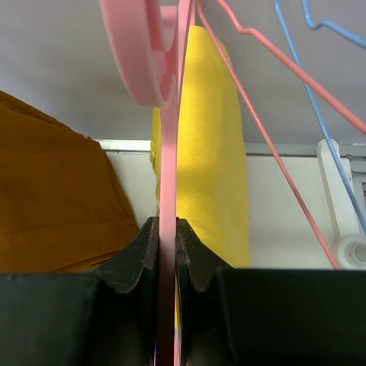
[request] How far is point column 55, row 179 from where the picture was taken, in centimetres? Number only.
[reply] 32.1
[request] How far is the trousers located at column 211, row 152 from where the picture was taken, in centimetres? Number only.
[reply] 24.7
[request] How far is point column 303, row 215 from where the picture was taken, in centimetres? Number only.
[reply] 49.4
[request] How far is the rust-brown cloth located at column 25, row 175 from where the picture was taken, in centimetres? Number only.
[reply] 28.1
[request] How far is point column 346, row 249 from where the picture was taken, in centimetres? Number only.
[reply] 44.4
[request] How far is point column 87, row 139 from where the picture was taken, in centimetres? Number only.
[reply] 43.7
